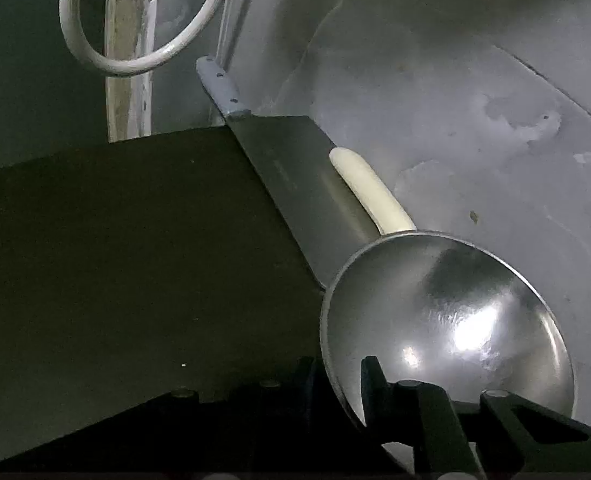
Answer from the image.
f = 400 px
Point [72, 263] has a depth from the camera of 20.3 cm.
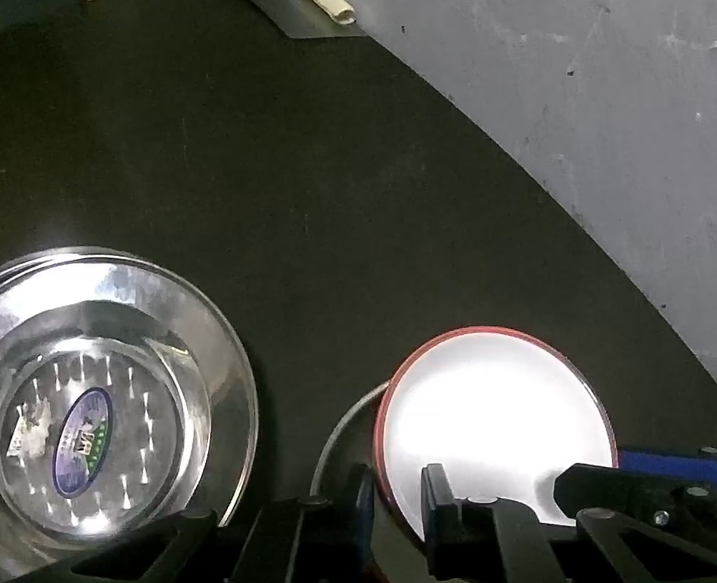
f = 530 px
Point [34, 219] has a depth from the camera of 27.4 cm.
